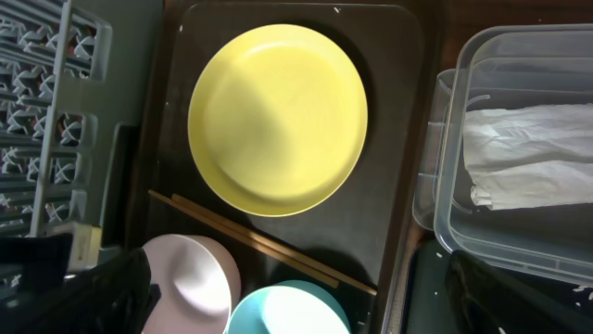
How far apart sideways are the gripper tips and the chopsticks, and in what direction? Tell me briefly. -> From here, 2.5 cm left.
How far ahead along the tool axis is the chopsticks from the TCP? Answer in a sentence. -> That'd be 17.5 cm.
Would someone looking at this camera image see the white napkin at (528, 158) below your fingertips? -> No.
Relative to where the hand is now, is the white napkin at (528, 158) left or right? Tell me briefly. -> Right, I think.
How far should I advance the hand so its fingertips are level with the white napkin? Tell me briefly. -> 14.1 cm or so.
